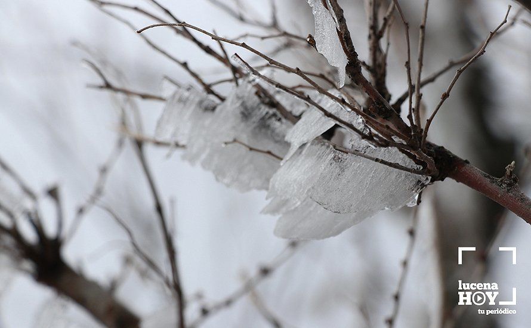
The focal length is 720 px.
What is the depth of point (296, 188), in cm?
43.6
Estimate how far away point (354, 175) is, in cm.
43.1
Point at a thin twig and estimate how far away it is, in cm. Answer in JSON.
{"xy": [287, 69], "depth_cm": 41.3}
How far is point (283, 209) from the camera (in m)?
0.470
